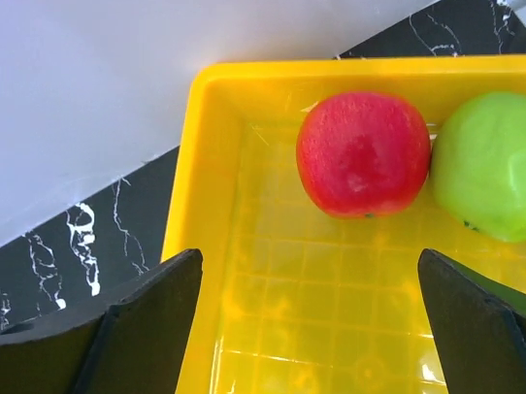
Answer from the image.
Which word, right or left, makes 'the lime green fruit at pixel (510,166) is not to the ___ of the gripper' true from the camera's view?
1. left
2. right
1.
Would pushing the bright red fruit at pixel (362,142) to the right, as seen from the camera, move it toward the lime green fruit at pixel (510,166)?
1. no
2. yes
2.
